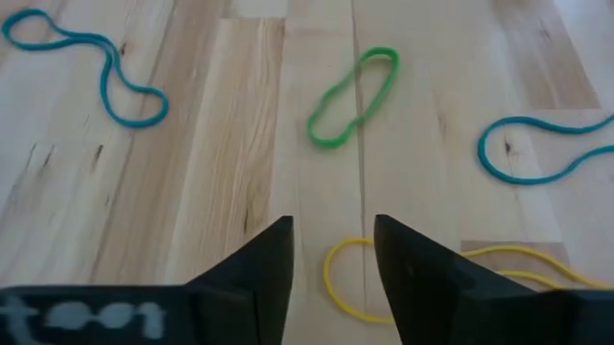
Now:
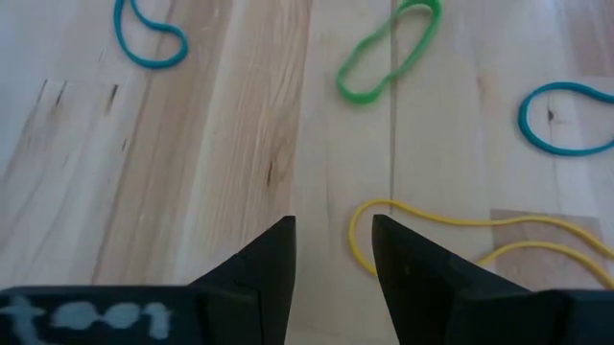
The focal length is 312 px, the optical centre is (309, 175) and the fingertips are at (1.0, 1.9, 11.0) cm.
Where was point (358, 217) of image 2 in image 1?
[331, 258]
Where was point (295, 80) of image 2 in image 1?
[268, 130]
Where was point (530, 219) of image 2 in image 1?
[499, 249]
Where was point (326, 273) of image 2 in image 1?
[303, 315]
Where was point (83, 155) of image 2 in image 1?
[69, 213]
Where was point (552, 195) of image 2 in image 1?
[516, 223]
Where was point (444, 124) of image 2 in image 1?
[409, 162]
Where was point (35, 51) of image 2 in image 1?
[27, 118]
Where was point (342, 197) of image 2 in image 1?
[316, 239]
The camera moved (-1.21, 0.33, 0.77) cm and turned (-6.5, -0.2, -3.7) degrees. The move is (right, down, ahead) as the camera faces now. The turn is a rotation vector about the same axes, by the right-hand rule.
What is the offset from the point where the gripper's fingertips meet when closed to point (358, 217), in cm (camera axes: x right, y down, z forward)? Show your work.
Match in image 1: (331, 258)
Lens distortion: small
With the camera's turn undone = (331, 258) rotated by (6.5, 0.2, 3.7) degrees = (327, 222)
Shift in x = 327 - 358 = -31 px
Pixels from centre = 327 - 309 = 18 px
Depth = (focal length · move right - pixels from centre · move ahead) / shift = (312 · (-1.21) - 18 · 0.77) / (-31) = (-377.52 - 13.86) / (-31) = -391.38 / (-31) = 12.6 cm
Right of the camera = (x - centre x) · depth / focal length = (358 - 309) · 12.6 / 312 = 2.0 cm
Down from the camera = (y - centre y) · depth / focal length = (217 - 175) · 12.6 / 312 = 1.7 cm
Offset = (right, down, depth) - fingertips = (2.0, 1.7, 12.6) - (1.0, 1.9, 11.0) = (1.0, -0.2, 1.6) cm
If I closed now, would that point be between the fingertips? no
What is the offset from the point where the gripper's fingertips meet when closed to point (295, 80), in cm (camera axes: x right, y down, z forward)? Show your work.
Match in image 1: (268, 130)
Lens distortion: small
With the camera's turn undone = (268, 130) rotated by (6.5, 0.2, 3.7) degrees = (272, 91)
Shift in x = 272 - 295 = -23 px
Pixels from centre = 272 - 309 = -37 px
Depth = (focal length · move right - pixels from centre · move ahead) / shift = (312 · (-1.21) - (-37) · 0.77) / (-23) = (-377.52 - (-28.49)) / (-23) = -349.03 / (-23) = 15.2 cm
Right of the camera = (x - centre x) · depth / focal length = (295 - 309) · 15.2 / 312 = -0.7 cm
Down from the camera = (y - centre y) · depth / focal length = (80 - 175) · 15.2 / 312 = -4.6 cm
Offset = (right, down, depth) - fingertips = (-0.7, -4.6, 15.2) - (1.0, 1.9, 11.0) = (-1.7, -6.5, 4.2) cm
If I closed now, would that point be between the fingertips? no
